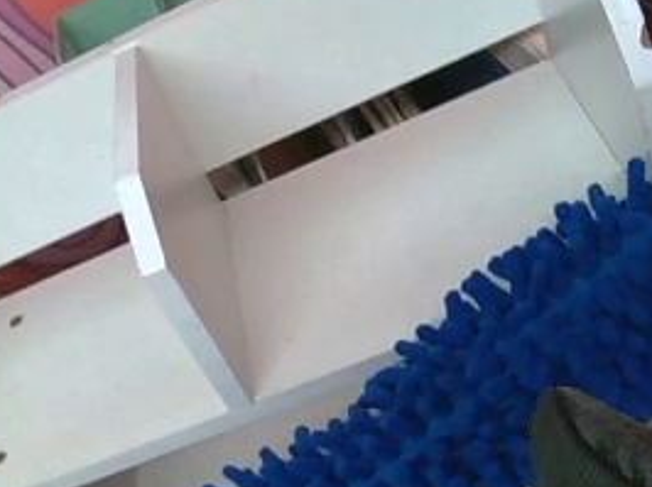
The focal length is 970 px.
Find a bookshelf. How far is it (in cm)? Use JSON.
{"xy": [246, 314], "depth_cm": 46.0}
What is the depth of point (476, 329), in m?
0.384
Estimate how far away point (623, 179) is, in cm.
41.2
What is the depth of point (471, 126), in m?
0.478
